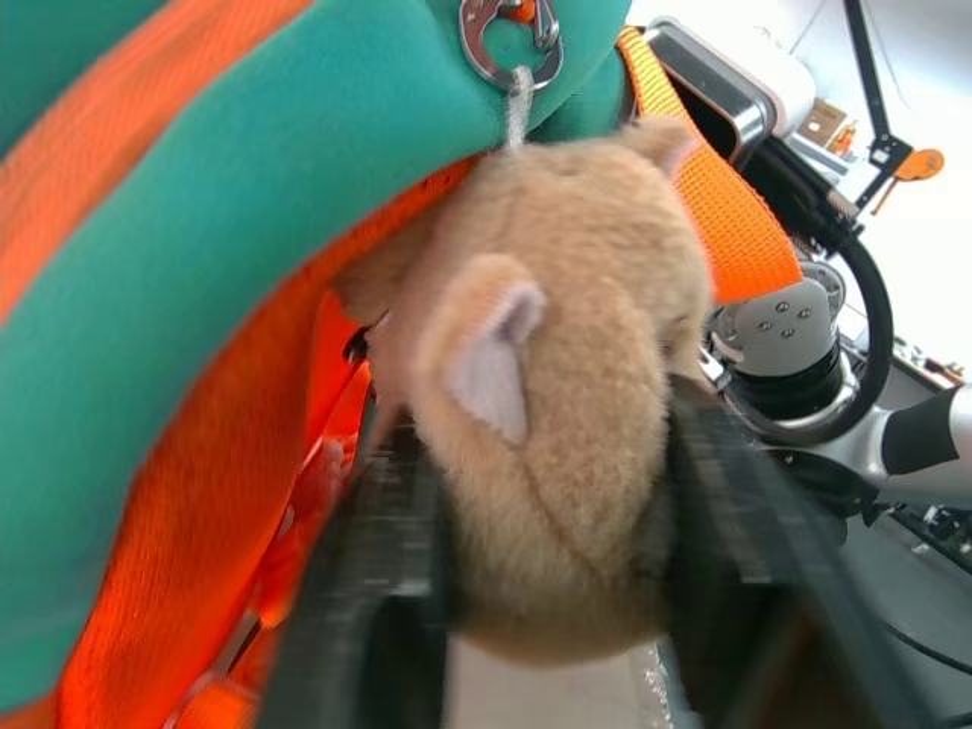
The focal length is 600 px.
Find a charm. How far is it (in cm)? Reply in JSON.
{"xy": [562, 412], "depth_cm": 6.6}
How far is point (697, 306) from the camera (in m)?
0.08
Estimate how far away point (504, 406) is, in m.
0.07
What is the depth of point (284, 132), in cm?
6.1
